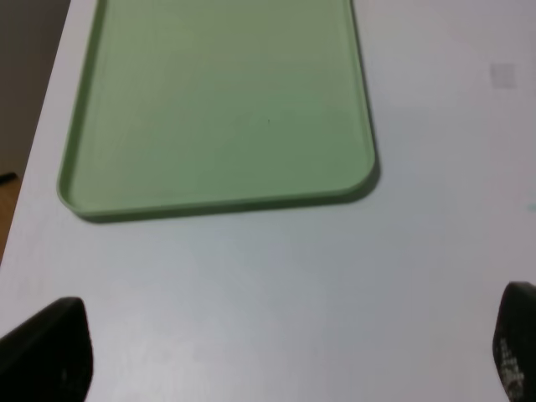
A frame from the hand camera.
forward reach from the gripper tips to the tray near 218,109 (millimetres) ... 349
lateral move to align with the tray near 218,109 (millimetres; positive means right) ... -49
